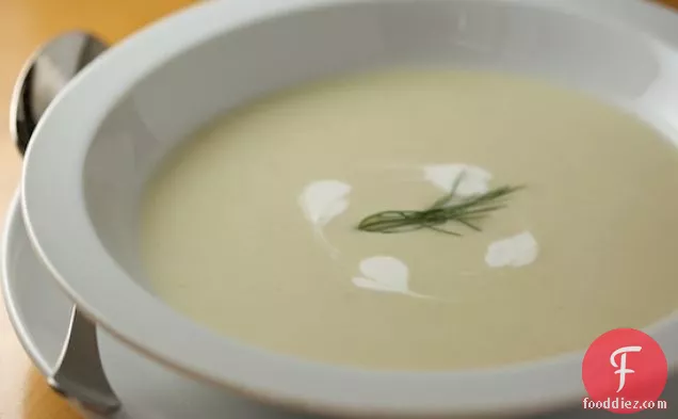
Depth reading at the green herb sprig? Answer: 42.1 cm
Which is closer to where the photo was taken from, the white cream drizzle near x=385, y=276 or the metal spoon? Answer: the white cream drizzle
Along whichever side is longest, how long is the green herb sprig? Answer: 5.3 cm
